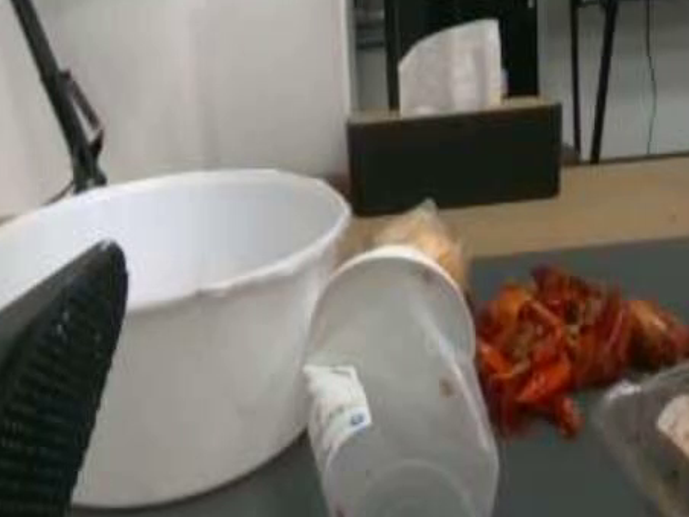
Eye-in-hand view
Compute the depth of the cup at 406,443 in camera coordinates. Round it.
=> 11 in
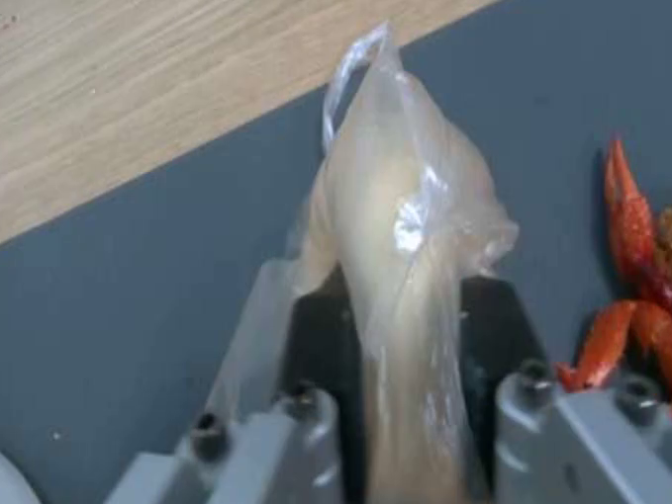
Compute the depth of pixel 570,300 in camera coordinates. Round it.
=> 6 in
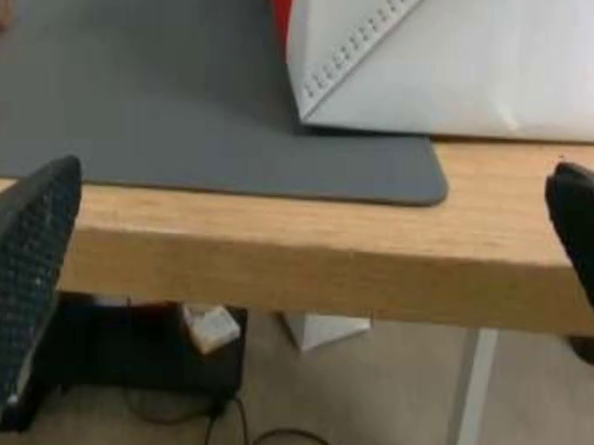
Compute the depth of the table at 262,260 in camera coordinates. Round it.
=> 7 in
